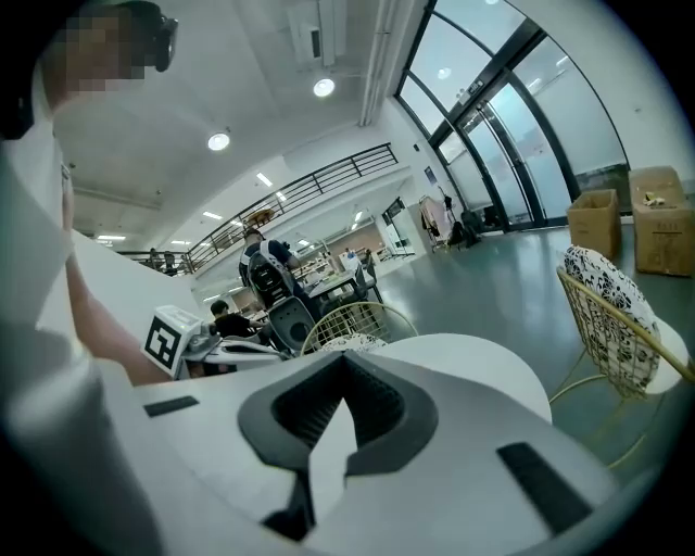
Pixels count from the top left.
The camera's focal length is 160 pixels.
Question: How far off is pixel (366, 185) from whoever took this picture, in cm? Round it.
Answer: Approximately 433 cm.

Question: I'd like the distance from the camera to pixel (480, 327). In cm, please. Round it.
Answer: Approximately 125 cm.

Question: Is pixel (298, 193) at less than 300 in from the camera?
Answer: Yes.

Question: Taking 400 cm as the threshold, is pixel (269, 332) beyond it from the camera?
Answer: No.

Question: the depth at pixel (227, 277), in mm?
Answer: Approximately 4654 mm.

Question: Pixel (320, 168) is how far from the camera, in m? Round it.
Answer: Approximately 4.38 m.

